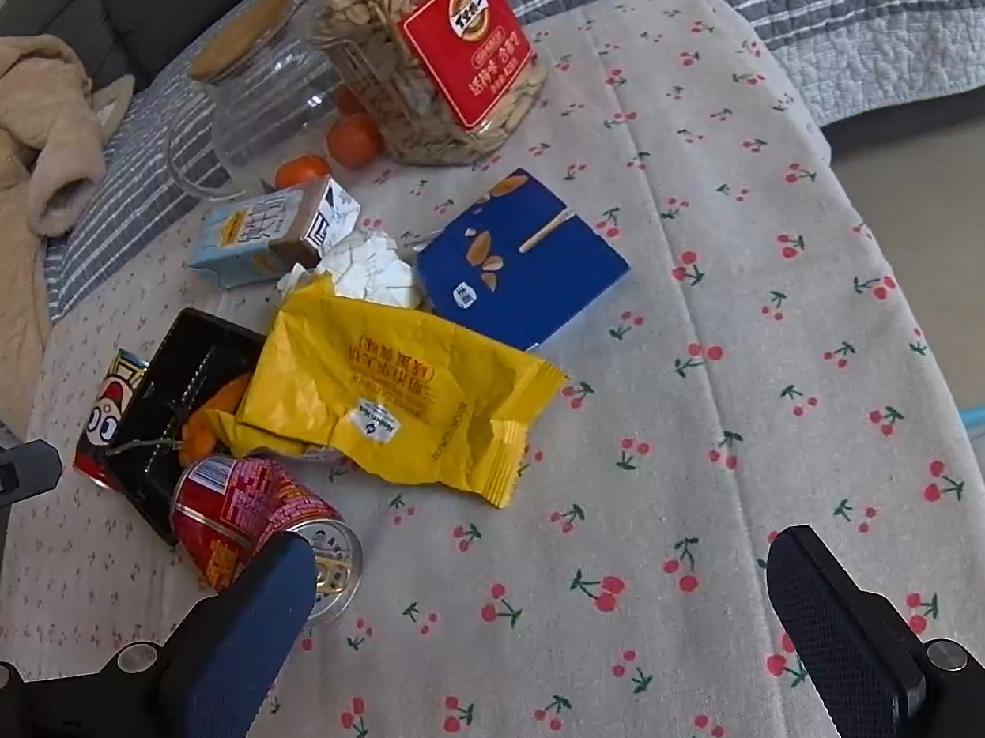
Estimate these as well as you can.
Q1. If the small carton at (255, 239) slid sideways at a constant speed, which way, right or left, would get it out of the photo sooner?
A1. left

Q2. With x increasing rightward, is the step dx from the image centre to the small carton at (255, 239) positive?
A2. no

